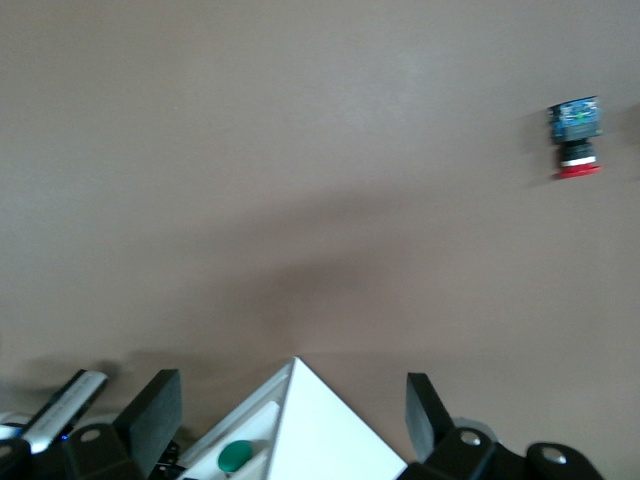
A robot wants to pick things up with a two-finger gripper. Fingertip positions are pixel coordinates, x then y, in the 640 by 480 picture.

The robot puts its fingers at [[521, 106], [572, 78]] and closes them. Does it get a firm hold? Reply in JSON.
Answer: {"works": false, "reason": "misses"}

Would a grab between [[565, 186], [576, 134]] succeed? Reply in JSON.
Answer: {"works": false, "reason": "finger_hits_object"}

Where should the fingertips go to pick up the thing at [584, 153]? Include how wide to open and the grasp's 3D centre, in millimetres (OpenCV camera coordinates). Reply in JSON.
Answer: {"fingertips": [[573, 180], [584, 94]], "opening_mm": 90, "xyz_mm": [276, -111, 413]}

